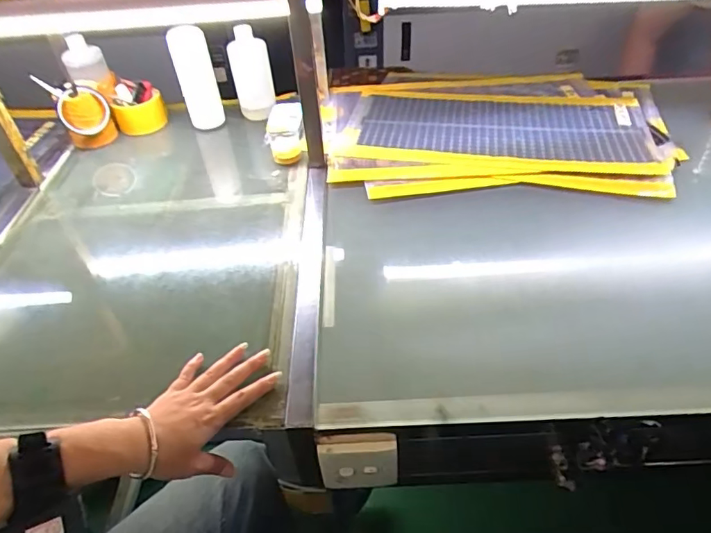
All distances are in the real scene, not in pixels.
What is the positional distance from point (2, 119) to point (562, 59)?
73.13 inches

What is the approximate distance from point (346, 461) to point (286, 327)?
0.172m

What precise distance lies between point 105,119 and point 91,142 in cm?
5.0

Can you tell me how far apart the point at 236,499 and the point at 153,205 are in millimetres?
437

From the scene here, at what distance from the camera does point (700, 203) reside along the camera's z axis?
99.1cm

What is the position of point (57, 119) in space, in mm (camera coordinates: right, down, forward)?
(-527, -261, 888)

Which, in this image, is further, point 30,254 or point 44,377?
point 30,254

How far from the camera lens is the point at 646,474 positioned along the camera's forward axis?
107.3cm

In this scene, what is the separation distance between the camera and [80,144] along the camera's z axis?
0.878m

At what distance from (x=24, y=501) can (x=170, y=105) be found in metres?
0.708

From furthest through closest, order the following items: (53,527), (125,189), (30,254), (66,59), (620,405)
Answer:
(125,189) → (66,59) → (30,254) → (620,405) → (53,527)

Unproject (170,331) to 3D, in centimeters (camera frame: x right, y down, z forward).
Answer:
(-22.8, 8.0, 61.7)

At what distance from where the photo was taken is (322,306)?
632mm

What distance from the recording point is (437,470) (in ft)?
1.947

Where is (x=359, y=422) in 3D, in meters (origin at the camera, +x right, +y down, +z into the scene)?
(0.004, 0.162, 0.518)

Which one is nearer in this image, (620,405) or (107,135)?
(620,405)

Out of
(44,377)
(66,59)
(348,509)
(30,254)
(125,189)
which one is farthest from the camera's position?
(348,509)

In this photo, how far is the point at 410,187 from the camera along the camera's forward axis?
31.29 inches

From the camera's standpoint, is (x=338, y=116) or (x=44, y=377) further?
(x=338, y=116)

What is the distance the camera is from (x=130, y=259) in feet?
3.341

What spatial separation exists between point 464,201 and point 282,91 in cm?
41.8

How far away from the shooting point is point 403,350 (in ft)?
1.959

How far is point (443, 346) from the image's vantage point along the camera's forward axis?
1.940ft
